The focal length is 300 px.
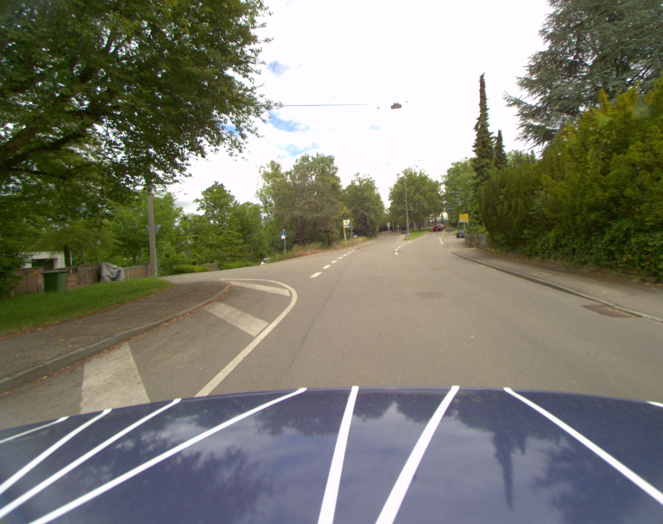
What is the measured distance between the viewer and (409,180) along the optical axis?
75.4 m

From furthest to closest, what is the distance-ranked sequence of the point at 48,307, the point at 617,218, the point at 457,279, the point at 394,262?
the point at 394,262 > the point at 457,279 > the point at 48,307 > the point at 617,218

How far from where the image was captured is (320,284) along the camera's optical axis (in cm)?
1045

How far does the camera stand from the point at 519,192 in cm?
1174

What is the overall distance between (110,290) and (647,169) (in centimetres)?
1847

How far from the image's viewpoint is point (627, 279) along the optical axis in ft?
22.9

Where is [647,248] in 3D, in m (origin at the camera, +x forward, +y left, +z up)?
(6.35, -7.43, 0.29)

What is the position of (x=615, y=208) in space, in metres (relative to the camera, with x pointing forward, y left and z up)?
(6.62, -6.96, 1.29)

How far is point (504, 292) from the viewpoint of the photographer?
9.06 metres

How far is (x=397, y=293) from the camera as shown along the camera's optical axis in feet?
31.1

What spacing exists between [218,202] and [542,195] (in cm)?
5432

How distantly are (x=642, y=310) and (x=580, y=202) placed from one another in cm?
427

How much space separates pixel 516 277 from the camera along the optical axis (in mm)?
10842

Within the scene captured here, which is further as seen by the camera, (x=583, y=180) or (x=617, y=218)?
(x=583, y=180)

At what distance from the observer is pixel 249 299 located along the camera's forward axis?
28.7ft

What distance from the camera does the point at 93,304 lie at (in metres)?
9.22

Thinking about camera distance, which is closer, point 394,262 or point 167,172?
point 167,172

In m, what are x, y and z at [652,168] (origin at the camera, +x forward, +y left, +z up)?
(6.11, -7.43, 2.15)

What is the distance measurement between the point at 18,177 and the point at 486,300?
11.6 meters

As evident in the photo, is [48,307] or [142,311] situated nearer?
[142,311]

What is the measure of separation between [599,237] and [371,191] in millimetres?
48940

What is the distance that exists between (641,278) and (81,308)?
1432cm

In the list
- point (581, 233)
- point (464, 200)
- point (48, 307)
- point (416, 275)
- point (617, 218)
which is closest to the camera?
point (617, 218)
